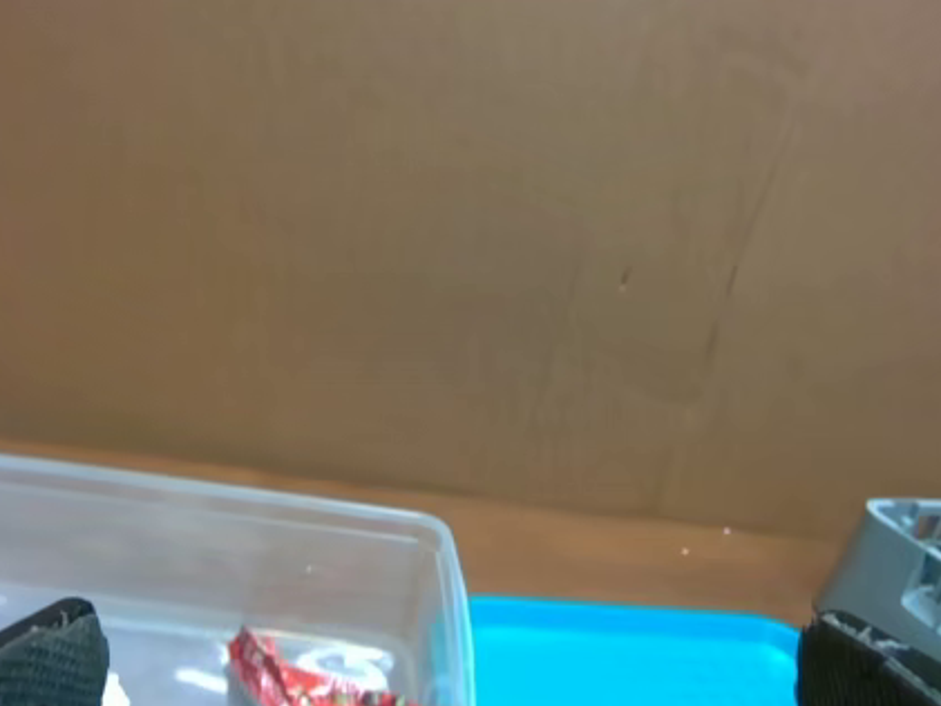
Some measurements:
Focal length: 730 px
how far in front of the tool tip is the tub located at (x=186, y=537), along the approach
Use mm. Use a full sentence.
The gripper's remaining advance to be level with the tub located at (x=186, y=537) is 270 millimetres.
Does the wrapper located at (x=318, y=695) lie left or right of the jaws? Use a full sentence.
For alignment with the wrapper located at (x=318, y=695), the direction of travel is left.
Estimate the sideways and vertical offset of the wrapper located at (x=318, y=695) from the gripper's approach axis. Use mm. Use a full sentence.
The sideways and vertical offset from the gripper's axis to the wrapper located at (x=318, y=695) is 74 millimetres to the left and 250 millimetres down.
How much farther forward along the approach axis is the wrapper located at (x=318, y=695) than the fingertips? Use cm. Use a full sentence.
For the fingertips to be even with the wrapper located at (x=318, y=695), the arm must advance 20.5 centimetres.
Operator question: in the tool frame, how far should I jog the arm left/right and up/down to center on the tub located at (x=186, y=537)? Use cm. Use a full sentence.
The alignment correction needed for the tub located at (x=186, y=537) in the gripper's frame is 15.7 centimetres to the left and 19.5 centimetres down.
